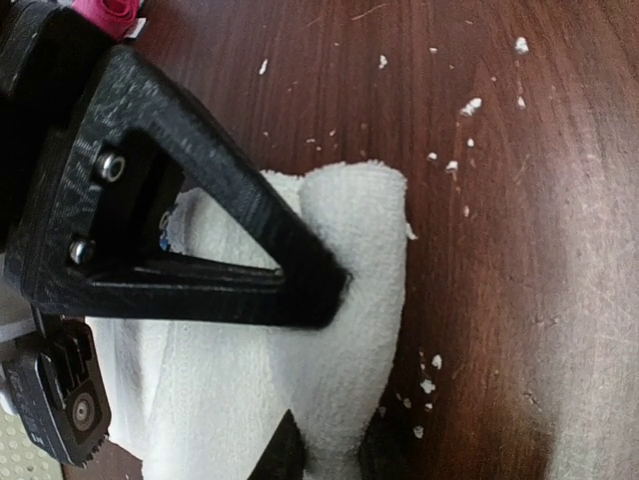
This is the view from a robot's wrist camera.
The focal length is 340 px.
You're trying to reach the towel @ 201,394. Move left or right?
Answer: Looks like left.
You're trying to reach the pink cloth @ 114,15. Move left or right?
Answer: Looks like left.
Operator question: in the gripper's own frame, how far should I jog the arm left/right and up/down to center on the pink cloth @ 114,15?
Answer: Go 21.7 cm left and 20.4 cm up.
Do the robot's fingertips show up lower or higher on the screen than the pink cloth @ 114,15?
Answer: In the frame, the robot's fingertips appear lower than the pink cloth @ 114,15.
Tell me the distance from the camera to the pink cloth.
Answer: Close to 23.2 cm.
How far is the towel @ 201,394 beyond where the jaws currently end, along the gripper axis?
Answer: Around 2.2 cm to go.
